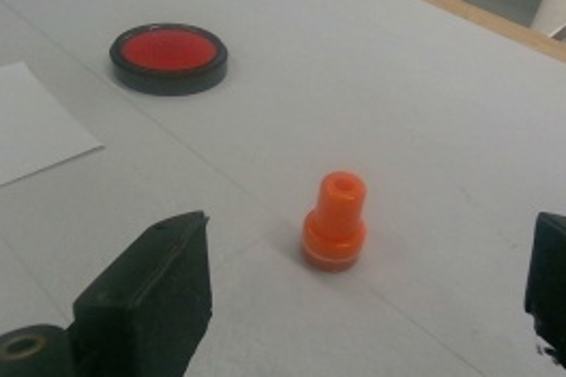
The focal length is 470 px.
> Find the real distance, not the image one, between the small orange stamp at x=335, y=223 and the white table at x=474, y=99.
around 18.4 cm
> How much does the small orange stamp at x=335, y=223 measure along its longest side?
around 4.1 cm
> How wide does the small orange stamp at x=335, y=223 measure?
around 2.4 cm
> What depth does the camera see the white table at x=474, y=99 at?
around 31.4 cm
